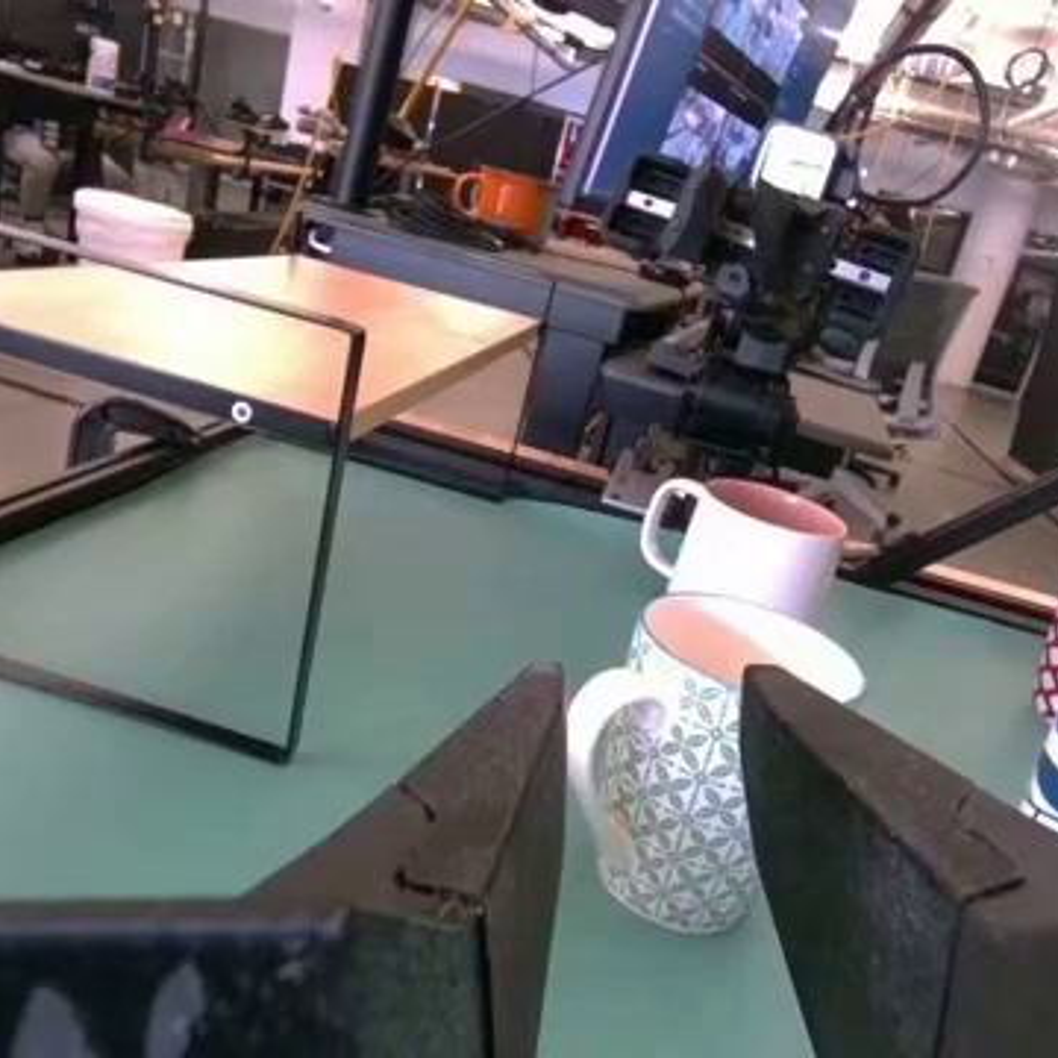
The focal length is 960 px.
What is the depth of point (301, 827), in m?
0.353
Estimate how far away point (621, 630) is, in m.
0.584
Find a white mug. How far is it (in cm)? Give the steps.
Position in the image: (656, 774)
Edge pixels: (612, 894), (761, 610)
Size in the image = √((761 − 612)² + (894 − 610)²) = 321 px
Actual size ≈ 12.1 cm
Depth = focal length × actual size / size in the image = 960 × 12.1 / 321 = 36.2 cm
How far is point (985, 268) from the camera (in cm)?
364.2
